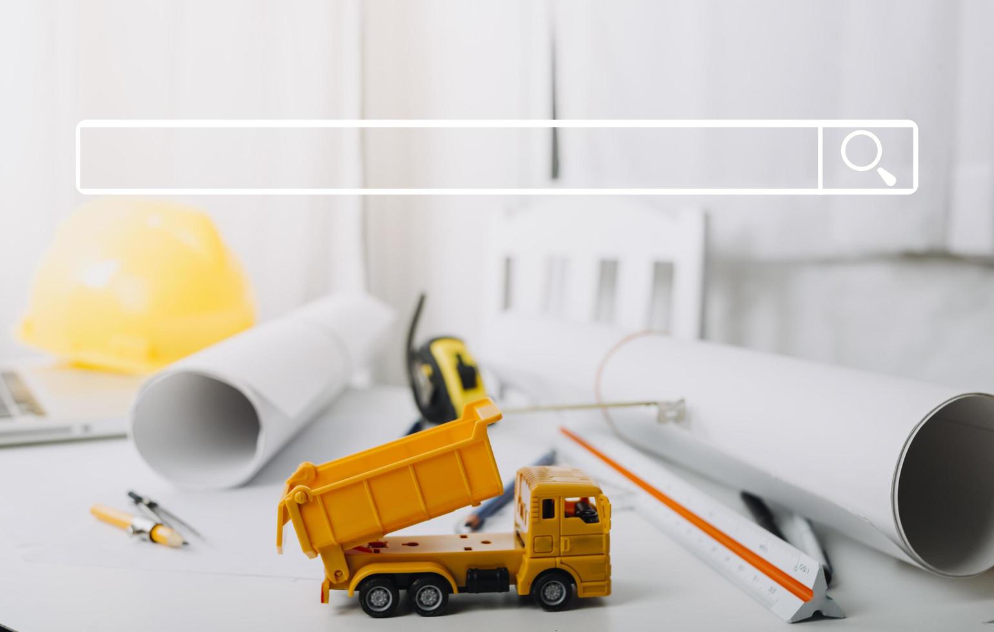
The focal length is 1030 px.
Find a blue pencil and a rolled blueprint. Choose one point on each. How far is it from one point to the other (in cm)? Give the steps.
Blue pencil: pixel (501, 499), depth ≈ 63.7 cm
Rolled blueprint: pixel (253, 391), depth ≈ 68.0 cm
Difference across the image ≈ 17.6 cm
Depth difference = 68.0 - 63.7 = 4.3 cm
Total distance = sqrt(difference across the image^2 + depth difference^2) = sqrt(17.6^2 + 4.3^2) = 18.1 cm
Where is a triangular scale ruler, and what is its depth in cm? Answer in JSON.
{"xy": [709, 529], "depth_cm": 58.2}
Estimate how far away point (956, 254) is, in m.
0.80
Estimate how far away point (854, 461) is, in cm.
55.1
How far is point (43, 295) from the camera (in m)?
0.95
